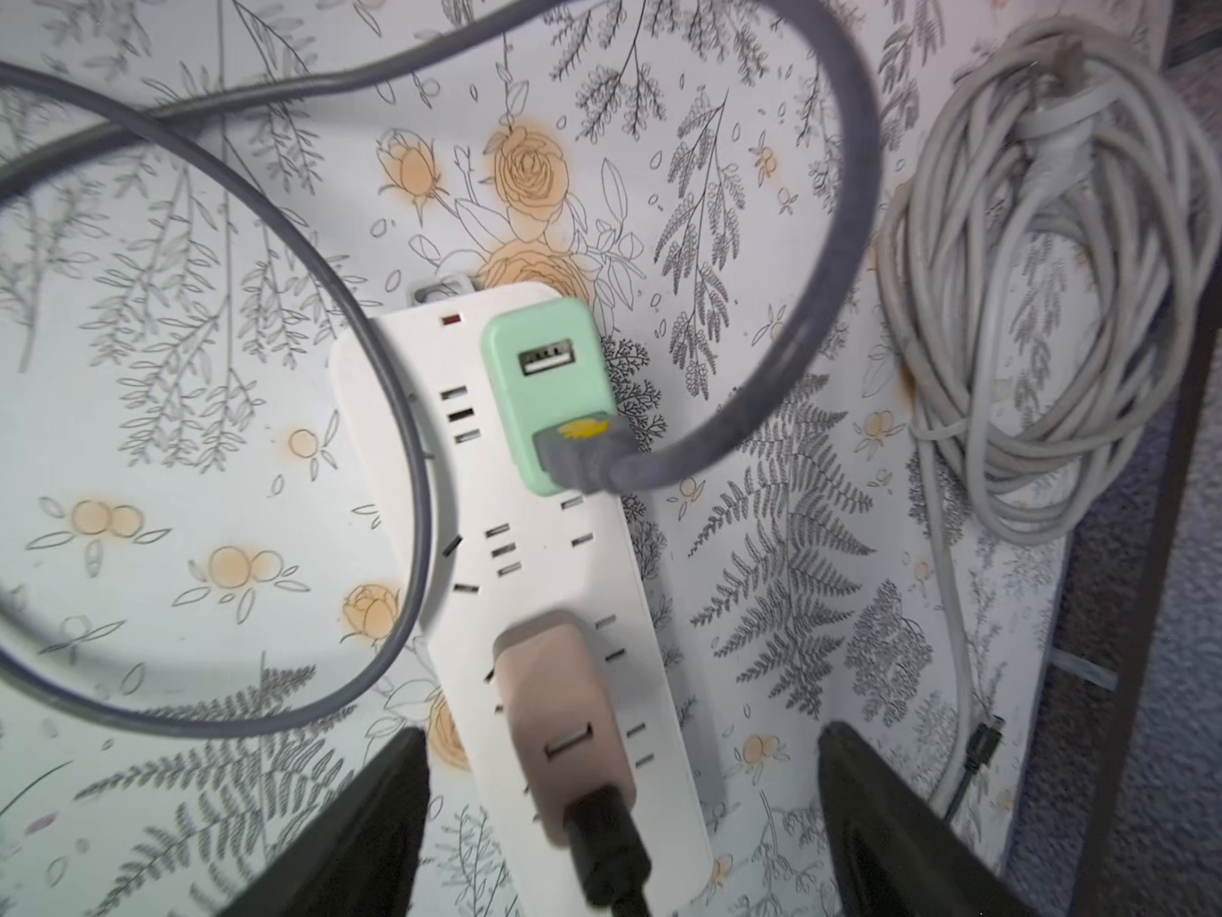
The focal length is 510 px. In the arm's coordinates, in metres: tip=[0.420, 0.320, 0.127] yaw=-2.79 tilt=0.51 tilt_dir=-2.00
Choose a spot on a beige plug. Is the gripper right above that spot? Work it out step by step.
Beige plug: at (547, 673)
Where the gripper would land: (548, 628)
Offset right in the picture ≈ -0.003 m
Offset up in the picture ≈ -0.006 m
Picture right, in the arm's axes = (cos(yaw), sin(yaw)) = (cos(-2.79), sin(-2.79)) = (-0.939, -0.344)
Picture up, in the arm's axes = (-sin(yaw), cos(yaw)) = (0.344, -0.939)
Move = offset right × picture right + offset up × picture up = -0.003 × (-0.939, -0.344) + (-0.006) × (0.344, -0.939) = (0.001, 0.007) m
New position = tip + move = (0.420, 0.320) + (0.001, 0.007) = (0.421, 0.327) m
Length of the move = √(0.001² + 0.007²) = 0.007 m
Lined up (within 0.02 m)? 0.007 < 0.02, so yes
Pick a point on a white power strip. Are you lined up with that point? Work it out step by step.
White power strip: at (531, 555)
Where the gripper would land: (548, 628)
Offset right in the picture ≈ 0.000 m
Offset up in the picture ≈ 0.015 m
Picture right, in the arm's axes = (cos(yaw), sin(yaw)) = (cos(-2.79), sin(-2.79)) = (-0.939, -0.344)
Picture up, in the arm's axes = (-sin(yaw), cos(yaw)) = (0.344, -0.939)
Move = offset right × picture right + offset up × picture up = 0.000 × (-0.939, -0.344) + 0.015 × (0.344, -0.939) = (0.005, -0.014) m
New position = tip + move = (0.420, 0.320) + (0.005, -0.014) = (0.425, 0.306) m
Length of the move = √(0.005² + (-0.014)²) = 0.015 m
Lined up (within 0.02 m)? 0.015 < 0.02, so yes
